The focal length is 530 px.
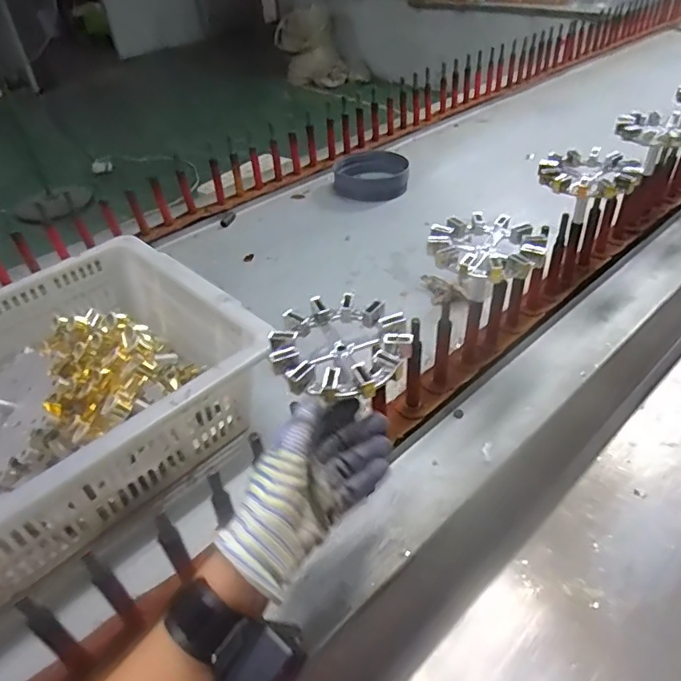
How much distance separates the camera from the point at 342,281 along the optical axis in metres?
0.900

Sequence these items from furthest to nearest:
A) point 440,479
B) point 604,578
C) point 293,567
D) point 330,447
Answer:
1. point 604,578
2. point 440,479
3. point 330,447
4. point 293,567

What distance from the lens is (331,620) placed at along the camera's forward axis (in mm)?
471

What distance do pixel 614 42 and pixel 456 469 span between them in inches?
72.75

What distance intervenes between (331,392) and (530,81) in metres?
1.455

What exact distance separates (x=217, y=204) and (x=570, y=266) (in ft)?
2.260

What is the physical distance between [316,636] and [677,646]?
43.6 cm

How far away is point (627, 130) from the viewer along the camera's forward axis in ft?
2.604

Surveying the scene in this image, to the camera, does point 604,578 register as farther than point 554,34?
No

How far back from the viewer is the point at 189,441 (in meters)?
0.597

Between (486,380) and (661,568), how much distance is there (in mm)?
317

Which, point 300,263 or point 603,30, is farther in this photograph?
point 603,30

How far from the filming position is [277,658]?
0.315 metres

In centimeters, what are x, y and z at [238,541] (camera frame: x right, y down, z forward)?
(-6.8, 13.4, 35.2)

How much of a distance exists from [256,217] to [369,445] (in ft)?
2.461

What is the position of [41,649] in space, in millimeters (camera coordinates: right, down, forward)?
(-272, 281, 478)

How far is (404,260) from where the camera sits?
915mm

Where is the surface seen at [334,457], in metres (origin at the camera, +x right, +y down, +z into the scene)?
(-0.005, 0.097, 0.440)

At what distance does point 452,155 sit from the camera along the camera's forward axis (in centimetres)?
122.7

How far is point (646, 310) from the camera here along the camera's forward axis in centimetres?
76.1

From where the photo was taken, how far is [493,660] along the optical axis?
59.6 centimetres

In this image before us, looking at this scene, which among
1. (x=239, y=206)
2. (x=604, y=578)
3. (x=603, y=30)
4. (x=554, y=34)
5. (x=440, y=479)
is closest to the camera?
(x=440, y=479)

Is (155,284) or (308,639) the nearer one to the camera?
(308,639)
